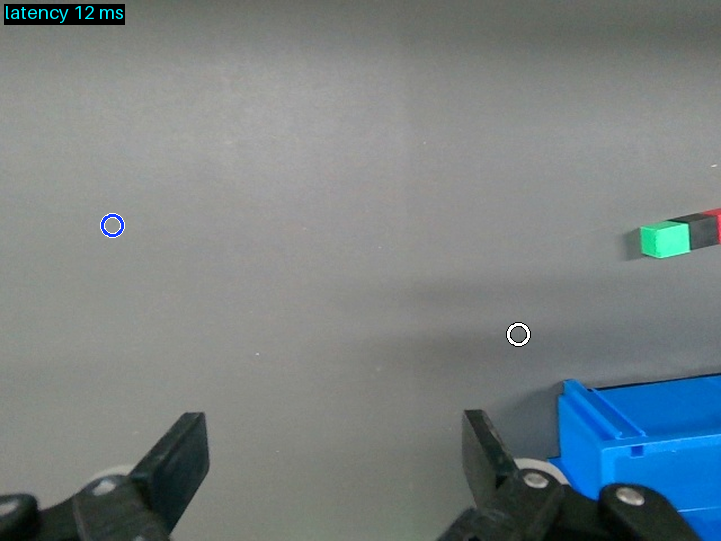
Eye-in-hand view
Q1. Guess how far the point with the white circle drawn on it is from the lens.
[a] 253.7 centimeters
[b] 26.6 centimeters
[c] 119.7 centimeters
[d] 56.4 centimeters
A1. d

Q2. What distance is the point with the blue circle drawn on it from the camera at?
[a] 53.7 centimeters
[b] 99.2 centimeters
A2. a

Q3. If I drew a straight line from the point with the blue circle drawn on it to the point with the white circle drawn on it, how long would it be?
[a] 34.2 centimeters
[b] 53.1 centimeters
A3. b

